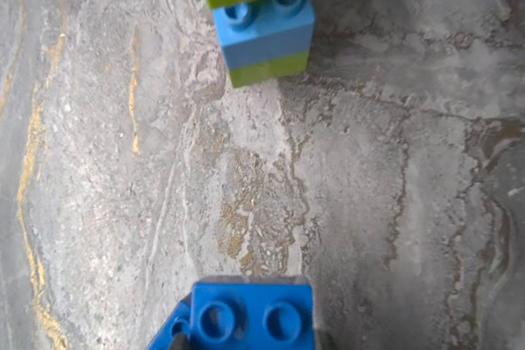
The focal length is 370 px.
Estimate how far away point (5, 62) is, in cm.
20.2
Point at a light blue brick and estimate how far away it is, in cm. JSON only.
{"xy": [266, 29], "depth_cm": 11.7}
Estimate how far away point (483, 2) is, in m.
0.20
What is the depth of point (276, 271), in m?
0.18
